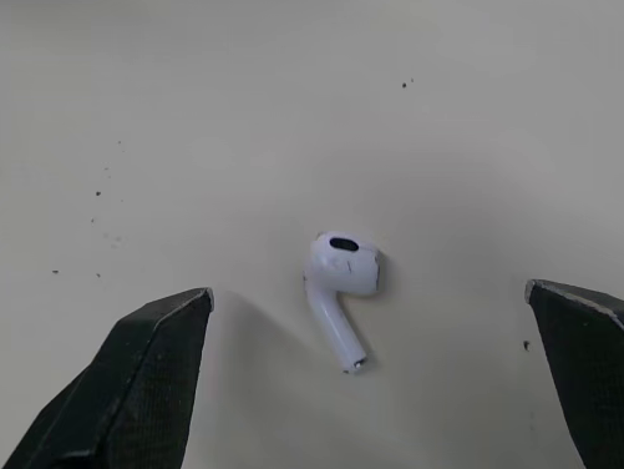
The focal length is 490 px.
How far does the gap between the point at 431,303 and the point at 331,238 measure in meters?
0.030

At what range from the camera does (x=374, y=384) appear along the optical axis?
11.5 cm

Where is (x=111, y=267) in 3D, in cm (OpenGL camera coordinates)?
(-5.2, -0.9, -12.9)

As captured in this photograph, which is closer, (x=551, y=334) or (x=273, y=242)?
(x=551, y=334)

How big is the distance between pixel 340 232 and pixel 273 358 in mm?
35

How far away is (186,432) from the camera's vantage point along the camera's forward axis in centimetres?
8.5

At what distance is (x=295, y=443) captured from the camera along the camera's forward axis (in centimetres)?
11.0

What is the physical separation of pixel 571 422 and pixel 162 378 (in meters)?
0.070

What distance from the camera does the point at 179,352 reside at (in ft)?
0.272

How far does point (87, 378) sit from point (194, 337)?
0.028 meters

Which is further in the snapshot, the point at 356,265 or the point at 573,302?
the point at 356,265

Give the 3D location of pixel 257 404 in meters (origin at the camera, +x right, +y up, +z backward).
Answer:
(-0.013, -0.040, -0.114)

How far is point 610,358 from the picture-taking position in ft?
0.230

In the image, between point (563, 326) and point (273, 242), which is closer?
point (563, 326)

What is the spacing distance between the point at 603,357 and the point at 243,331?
79 mm

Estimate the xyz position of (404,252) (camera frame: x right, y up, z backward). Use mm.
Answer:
(24, -5, -124)

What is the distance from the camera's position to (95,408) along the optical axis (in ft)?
0.199

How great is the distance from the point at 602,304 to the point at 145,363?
7.1cm

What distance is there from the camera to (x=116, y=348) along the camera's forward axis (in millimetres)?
70

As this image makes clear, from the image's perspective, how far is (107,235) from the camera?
132 mm

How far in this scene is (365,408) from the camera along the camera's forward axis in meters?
0.113
